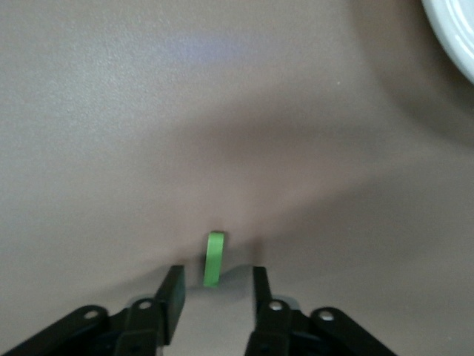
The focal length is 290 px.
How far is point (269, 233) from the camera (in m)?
0.16
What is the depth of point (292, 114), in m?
0.14
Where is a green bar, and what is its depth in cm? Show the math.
Position in the image: (216, 237)
Edge pixels: (210, 286), (216, 231)
Span in the image = √((216 - 210)² + (286 - 231)²) = 55 px
Real span ≈ 3.2 cm
Distance = focal length · real span / span in the image = 290 · 3.2 / 55 = 16.9 cm
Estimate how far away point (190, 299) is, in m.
0.17
